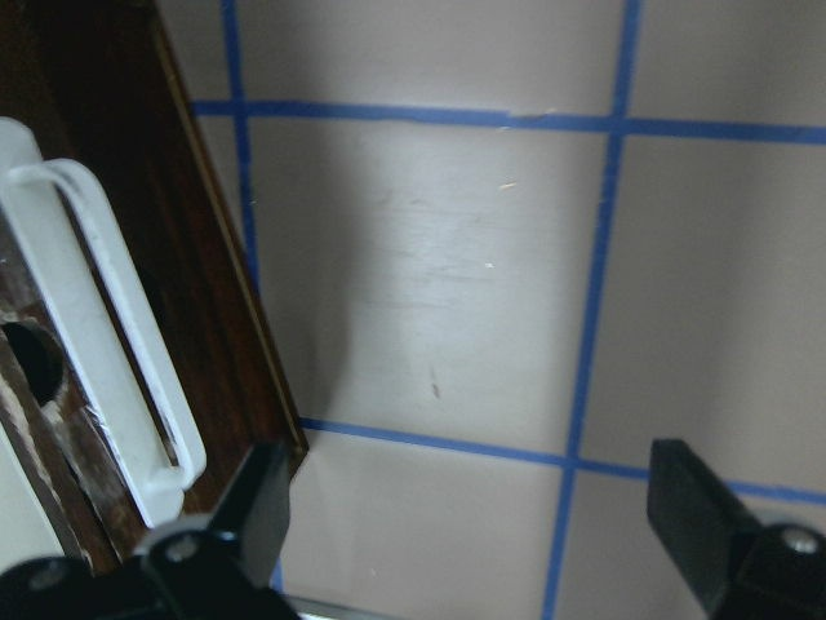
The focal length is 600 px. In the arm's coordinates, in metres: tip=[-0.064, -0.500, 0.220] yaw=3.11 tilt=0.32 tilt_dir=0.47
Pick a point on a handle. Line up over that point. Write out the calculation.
Handle: pixel (39, 220)
Where the gripper would land: (558, 235)
Offset right in the image ≈ -0.205 m
Offset up in the image ≈ 0.041 m
Image right, in the arm's axes = (cos(yaw), sin(yaw)) = (cos(3.11), sin(3.11)) = (-1.000, 0.032)
Image up, in the arm's axes = (-sin(yaw), cos(yaw)) = (-0.032, -1.000)
Move = offset right · image right + offset up · image up = -0.205 · (-1.000, 0.032) + 0.041 · (-0.032, -1.000) = (0.204, -0.048) m
Goal = tip + move = (-0.064, -0.500) + (0.204, -0.048) = (0.140, -0.548) m
Distance to move = √(0.204² + (-0.048)²) = 0.210 m
Already lined up (within 0.02 m)? 0.210 ≥ 0.02, so no
